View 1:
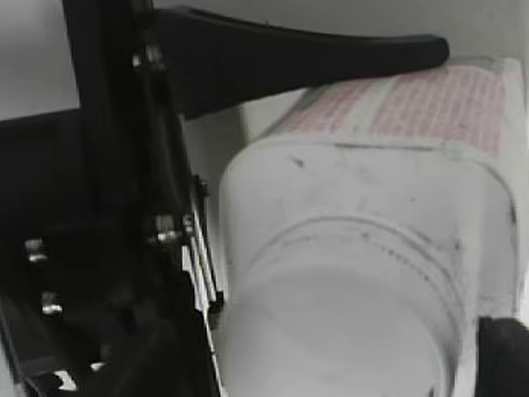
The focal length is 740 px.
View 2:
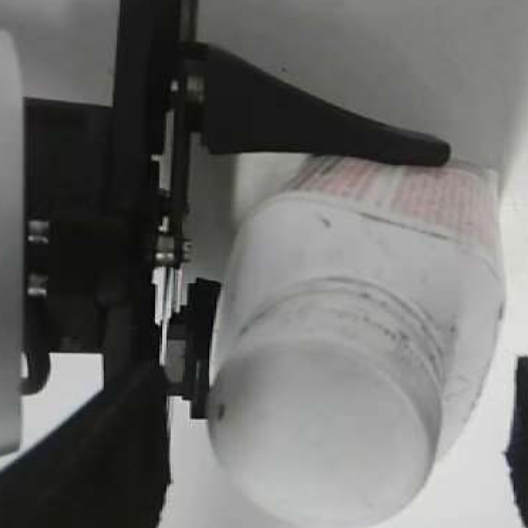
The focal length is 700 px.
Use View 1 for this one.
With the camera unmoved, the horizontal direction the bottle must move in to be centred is left.
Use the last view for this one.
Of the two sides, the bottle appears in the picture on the right.
